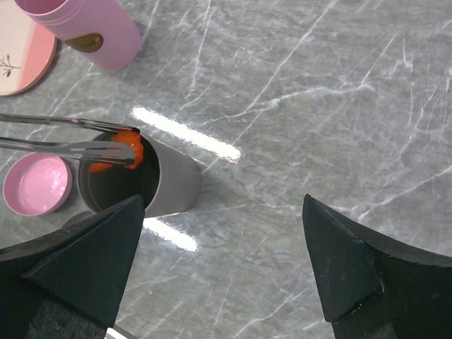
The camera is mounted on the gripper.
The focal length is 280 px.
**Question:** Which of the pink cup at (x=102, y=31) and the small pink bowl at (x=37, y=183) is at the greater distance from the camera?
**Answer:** The small pink bowl

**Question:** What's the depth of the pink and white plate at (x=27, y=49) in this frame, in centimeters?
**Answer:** Approximately 52.7 cm

